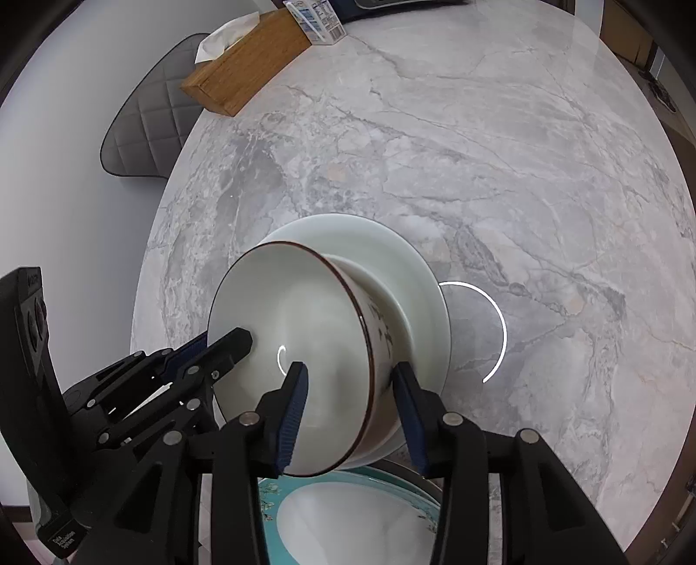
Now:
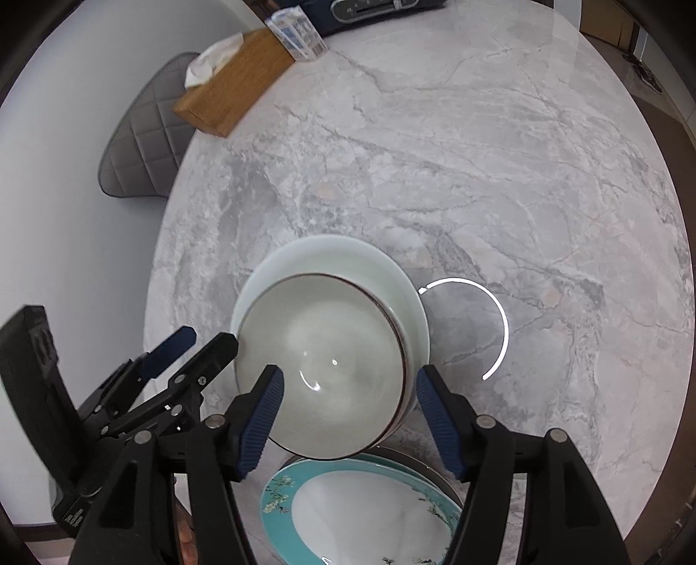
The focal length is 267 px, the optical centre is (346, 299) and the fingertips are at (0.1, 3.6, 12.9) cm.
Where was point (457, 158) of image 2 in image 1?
[480, 149]
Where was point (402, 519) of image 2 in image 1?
[385, 530]
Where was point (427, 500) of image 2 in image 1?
[428, 518]
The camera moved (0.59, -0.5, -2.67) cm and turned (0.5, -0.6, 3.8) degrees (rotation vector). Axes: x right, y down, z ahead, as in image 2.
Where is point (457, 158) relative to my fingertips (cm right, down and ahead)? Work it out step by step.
Match in image 1: (480, 149)
Lens distortion: too large to triangulate
Estimated depth ≈ 21.8 cm
Right of the camera ≈ 10.8 cm
Down from the camera ≈ -13.8 cm
From the fingertips = (right, down, depth) - fingertips = (10.8, -13.8, 21.8) - (0.1, 3.6, 12.9) = (10.7, -17.4, 8.9) cm
Between the fingers? no
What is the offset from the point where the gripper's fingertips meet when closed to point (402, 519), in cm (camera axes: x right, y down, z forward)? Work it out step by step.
Match in image 1: (385, 530)
Lens distortion: too large to triangulate
Estimated depth ≈ 18.6 cm
Right of the camera ≈ 5.3 cm
Down from the camera ≈ 20.9 cm
From the fingertips = (right, down, depth) - fingertips = (5.3, 20.9, 18.6) - (0.1, 3.6, 12.9) = (5.2, 17.3, 5.7) cm
Between the fingers? no
